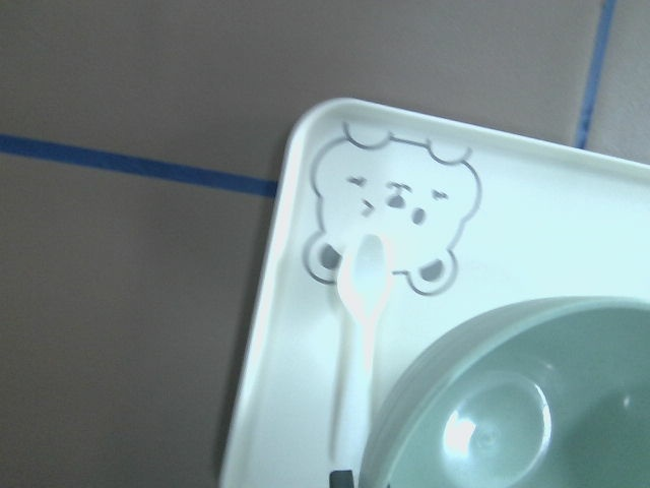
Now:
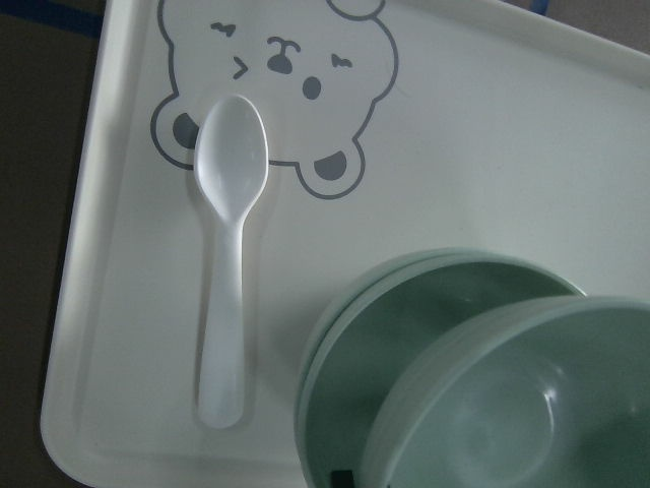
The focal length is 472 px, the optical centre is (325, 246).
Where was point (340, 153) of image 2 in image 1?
[438, 260]
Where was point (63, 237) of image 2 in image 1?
[243, 342]
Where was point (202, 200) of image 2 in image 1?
[341, 306]
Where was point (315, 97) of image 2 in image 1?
[421, 222]
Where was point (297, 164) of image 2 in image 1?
[407, 272]
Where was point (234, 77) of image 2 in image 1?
[363, 215]
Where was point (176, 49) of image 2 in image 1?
[324, 199]
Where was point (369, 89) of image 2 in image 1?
[459, 213]
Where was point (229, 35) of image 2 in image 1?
[360, 185]
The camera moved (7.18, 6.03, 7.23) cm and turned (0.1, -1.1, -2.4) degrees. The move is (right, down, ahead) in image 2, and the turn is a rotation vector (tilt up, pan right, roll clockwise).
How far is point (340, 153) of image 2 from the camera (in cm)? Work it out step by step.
In image 1: (438, 260)
Lens distortion: small
Without the rotation = (438, 260) rotated by (-0.1, 1.1, 2.4) degrees = (447, 266)
Shift in y = 266 - 153 = 113 px
Pixels from centre = 266 - 246 = 20 px
Depth = (focal length * move down - pixels from centre * move ahead) / shift = (472 * 6.03 - 20 * 7.23) / 113 = (2846.16 - 144.6) / 113 = 2701.56 / 113 = 23.9 cm
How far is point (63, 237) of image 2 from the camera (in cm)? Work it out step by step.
In image 1: (243, 342)
Lens distortion: small
Without the rotation = (243, 342) rotated by (-0.1, 1.1, 2.4) degrees = (248, 339)
Shift in x = 248 - 63 = 185 px
Pixels from centre = 248 - 325 = -77 px
Depth = (focal length * move right - pixels from centre * move ahead) / shift = (472 * 7.18 - (-77) * 7.23) / 185 = (3388.96 - (-556.71)) / 185 = 3945.67 / 185 = 21.3 cm
